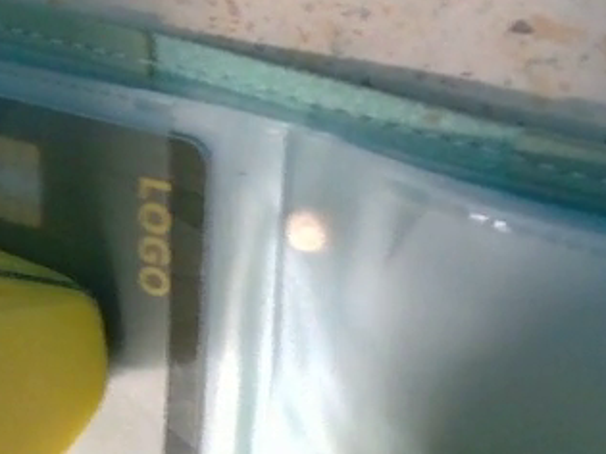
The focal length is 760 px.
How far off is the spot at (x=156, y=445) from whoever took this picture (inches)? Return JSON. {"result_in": 4.2}
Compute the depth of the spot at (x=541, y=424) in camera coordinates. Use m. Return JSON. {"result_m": 0.080}
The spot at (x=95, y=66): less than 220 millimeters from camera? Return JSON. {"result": true}
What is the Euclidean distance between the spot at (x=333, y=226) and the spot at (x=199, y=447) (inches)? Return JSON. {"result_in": 1.5}
